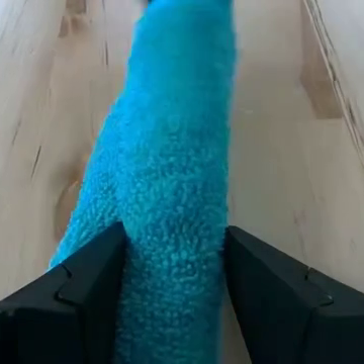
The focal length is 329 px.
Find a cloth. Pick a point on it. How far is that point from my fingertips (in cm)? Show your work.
Where the fingertips would meet: pixel (180, 241), depth ≈ 11.0 cm
Cloth: pixel (168, 192), depth ≈ 10.2 cm
Forward = object depth - fingertip depth = 10.2 - 11.0 = -0.8 cm
Right of the fingertips ≈ -0.5 cm
Down from the fingertips ≈ -1.7 cm
Distance = √(forward² + right² + down²) = √((-0.8)² + (-0.5)² + (-1.7)²) = 1.9 cm
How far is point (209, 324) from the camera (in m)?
0.092
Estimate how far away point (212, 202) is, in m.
0.103
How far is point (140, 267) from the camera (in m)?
0.096
